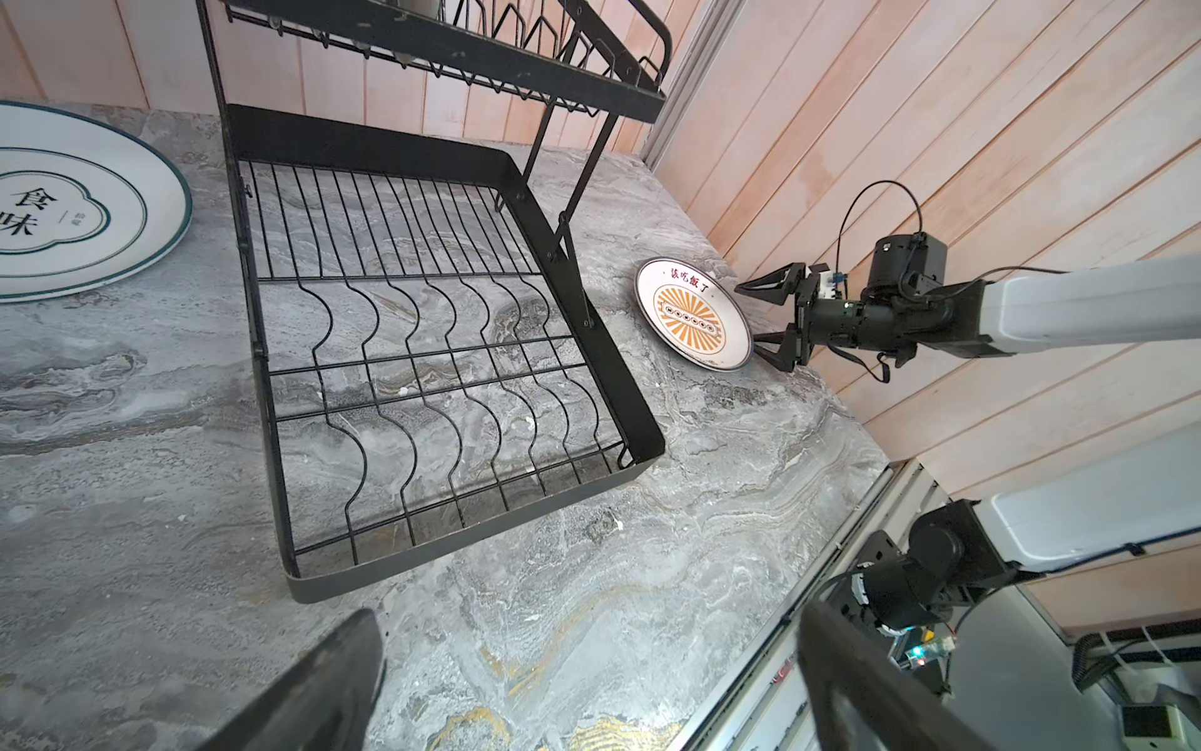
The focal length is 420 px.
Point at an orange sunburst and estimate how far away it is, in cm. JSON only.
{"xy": [690, 319], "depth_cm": 62.0}
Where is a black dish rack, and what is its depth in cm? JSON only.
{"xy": [452, 405], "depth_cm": 38.6}
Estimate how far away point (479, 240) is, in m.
0.52
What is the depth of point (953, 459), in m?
0.66
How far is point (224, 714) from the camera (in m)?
0.23
